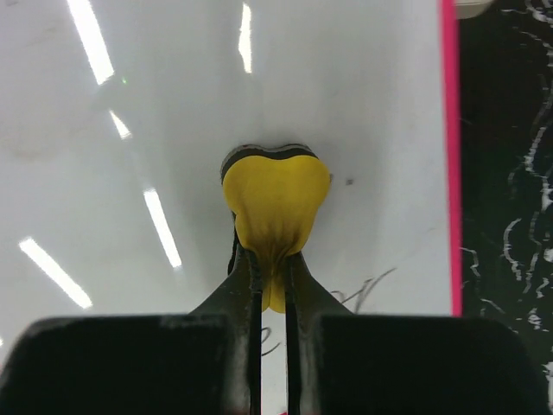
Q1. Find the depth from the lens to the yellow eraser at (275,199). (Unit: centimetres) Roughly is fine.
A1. About 12 centimetres from the camera.

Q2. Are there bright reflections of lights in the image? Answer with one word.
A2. Yes

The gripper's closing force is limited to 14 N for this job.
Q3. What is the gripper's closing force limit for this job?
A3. The closing force limit is 14 N.

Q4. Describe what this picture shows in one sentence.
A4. A black gripper reaches down to a yellow object with a dark underside on a glossy white board with a pink edge, which lies on a dark surface with white veins.

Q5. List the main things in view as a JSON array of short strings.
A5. ["black gripper fingers", "yellow object with a dark underside", "white glossy board with a pink edge", "dark surface with white veins"]

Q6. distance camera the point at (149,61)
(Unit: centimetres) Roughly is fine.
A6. Its depth is about 12 centimetres.

